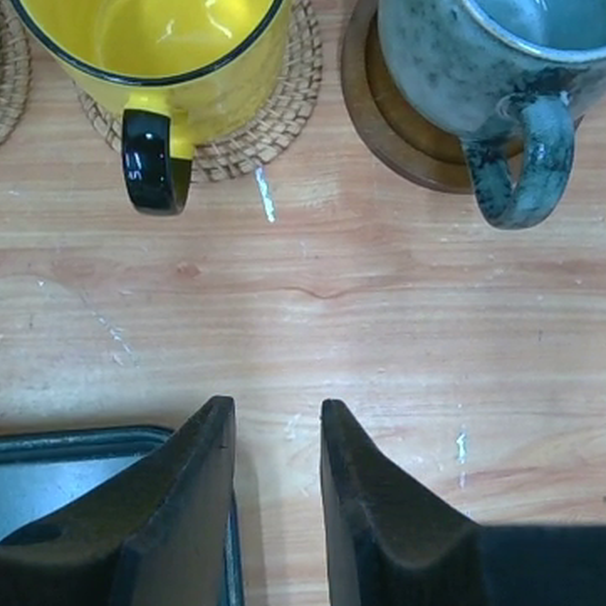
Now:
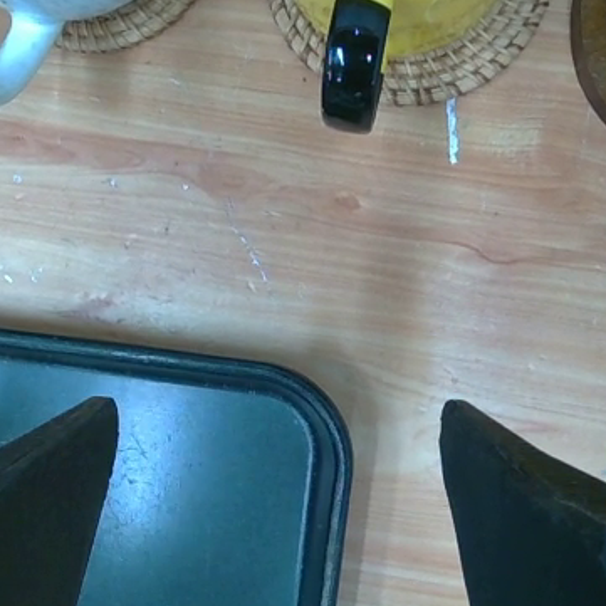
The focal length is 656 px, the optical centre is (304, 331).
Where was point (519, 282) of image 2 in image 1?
[348, 311]
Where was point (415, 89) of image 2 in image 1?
[225, 166]
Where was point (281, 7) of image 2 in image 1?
[96, 115]
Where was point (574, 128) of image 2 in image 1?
[365, 175]
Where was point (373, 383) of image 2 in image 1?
[243, 423]
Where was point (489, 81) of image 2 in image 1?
[286, 148]
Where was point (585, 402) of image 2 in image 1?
[425, 401]
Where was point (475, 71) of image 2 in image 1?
[273, 143]
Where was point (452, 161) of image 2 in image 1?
[270, 220]
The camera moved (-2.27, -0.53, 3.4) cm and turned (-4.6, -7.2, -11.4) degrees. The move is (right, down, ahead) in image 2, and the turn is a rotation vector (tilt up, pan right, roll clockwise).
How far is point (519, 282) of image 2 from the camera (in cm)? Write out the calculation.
Match in image 1: (348, 311)
Lens distortion: small
Corrected for the turn = (348, 311) rotated by (4.6, 7.2, 11.4) degrees = (440, 275)
Shift in x = 440 - 519 = -79 px
Pixels from centre = 440 - 304 = 136 px
Depth = (focal length * move right - pixels from centre * move ahead) / shift = (656 * (-2.27) - 136 * 3.4) / (-79) = (-1489.12 - 462.4) / (-79) = -1951.52 / (-79) = 24.7 cm
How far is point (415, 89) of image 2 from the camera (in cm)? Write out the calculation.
Match in image 1: (225, 166)
Lens distortion: small
Corrected for the turn = (225, 166) rotated by (4.6, 7.2, 11.4) degrees = (346, 105)
Shift in x = 346 - 415 = -69 px
Pixels from centre = 346 - 304 = 42 px
Depth = (focal length * move right - pixels from centre * move ahead) / shift = (656 * (-2.27) - 42 * 3.4) / (-69) = (-1489.12 - 142.8) / (-69) = -1631.92 / (-69) = 23.7 cm
